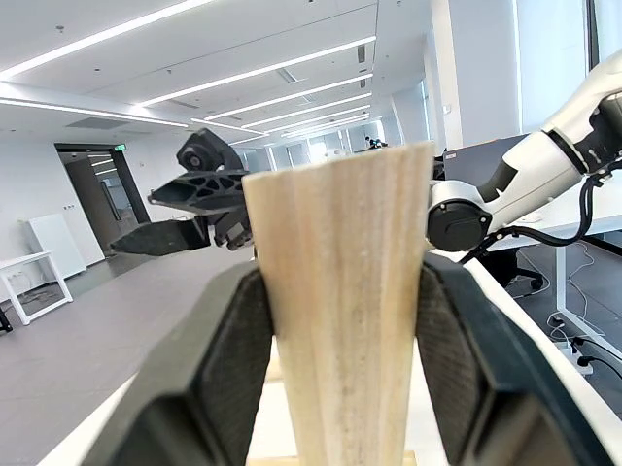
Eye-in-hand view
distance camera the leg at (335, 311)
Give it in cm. 7.8 centimetres
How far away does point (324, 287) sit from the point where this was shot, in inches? 3.0 inches
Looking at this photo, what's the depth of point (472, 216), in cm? 31.0 centimetres
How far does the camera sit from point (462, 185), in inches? 13.2 inches
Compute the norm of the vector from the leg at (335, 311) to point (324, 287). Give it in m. 0.007 metres
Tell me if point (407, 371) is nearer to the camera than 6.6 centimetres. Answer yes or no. No
